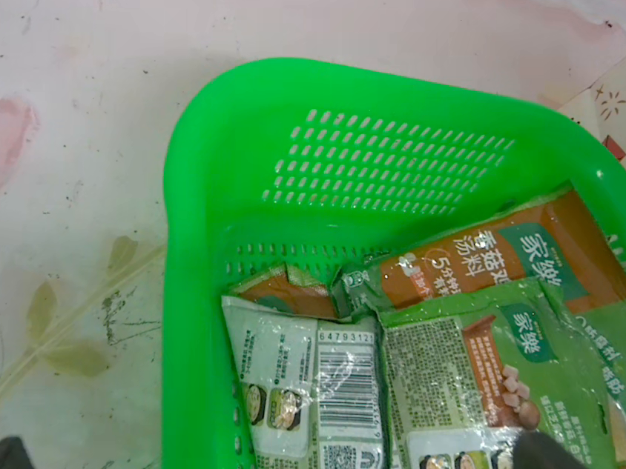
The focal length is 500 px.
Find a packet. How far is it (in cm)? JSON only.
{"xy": [305, 363], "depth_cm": 24.1}
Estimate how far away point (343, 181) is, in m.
0.283
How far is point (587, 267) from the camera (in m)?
0.266
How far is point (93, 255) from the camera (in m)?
0.255
